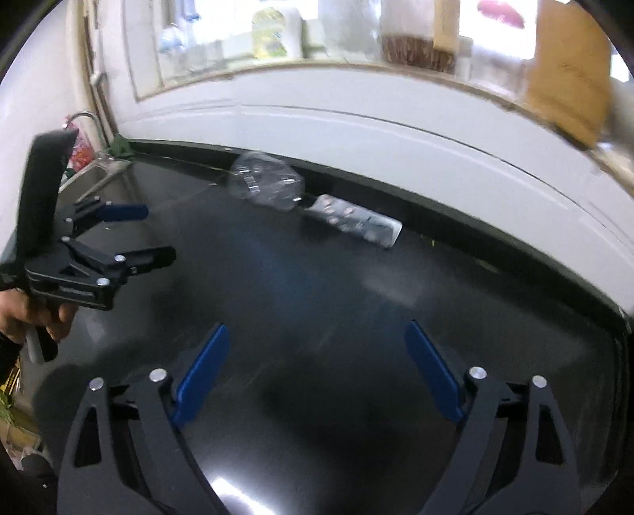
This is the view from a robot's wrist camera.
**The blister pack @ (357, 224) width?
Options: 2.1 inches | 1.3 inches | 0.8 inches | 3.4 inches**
1.3 inches

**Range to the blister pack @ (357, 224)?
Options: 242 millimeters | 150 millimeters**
242 millimeters

